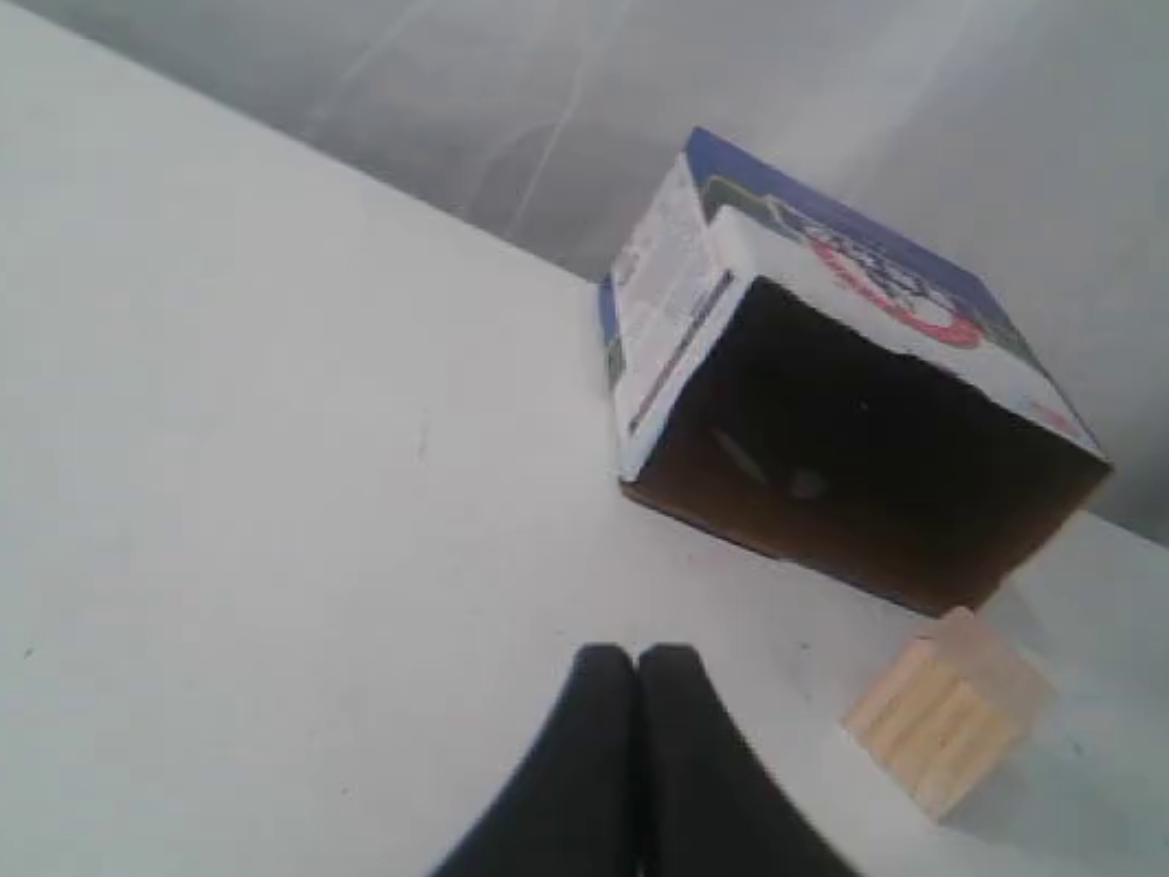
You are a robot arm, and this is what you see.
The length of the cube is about eight centimetres.
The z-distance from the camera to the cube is forty-seven centimetres.
